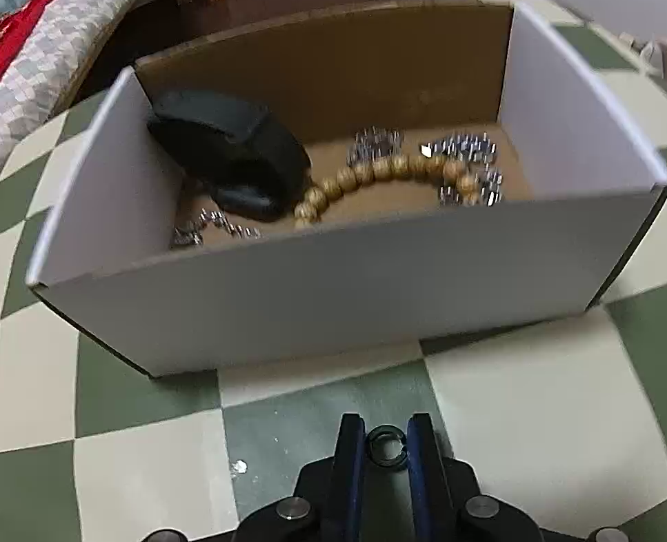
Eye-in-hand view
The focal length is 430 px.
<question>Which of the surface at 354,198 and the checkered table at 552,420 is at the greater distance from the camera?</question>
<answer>The surface at 354,198.</answer>
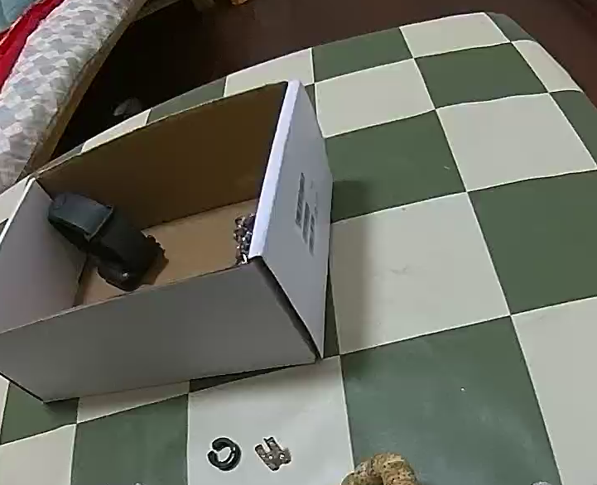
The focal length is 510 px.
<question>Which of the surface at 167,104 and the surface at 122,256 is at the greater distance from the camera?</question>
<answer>The surface at 167,104.</answer>
